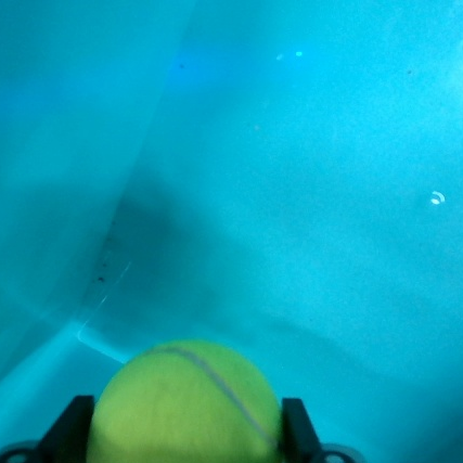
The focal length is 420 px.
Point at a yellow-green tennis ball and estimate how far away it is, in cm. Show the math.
Pixel: (185, 428)
Edges: (91, 430), (280, 430)
Size in pixels = 280 - 91 = 189 px
Real size: about 6.3 cm
Depth = focal length * real size / size in pixels = 420 * 6.3 / 189 = 14.0 cm
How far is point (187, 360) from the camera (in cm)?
14.8
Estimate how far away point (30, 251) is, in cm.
13.1
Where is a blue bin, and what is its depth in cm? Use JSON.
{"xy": [316, 187], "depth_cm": 16.8}
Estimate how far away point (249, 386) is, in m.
0.146
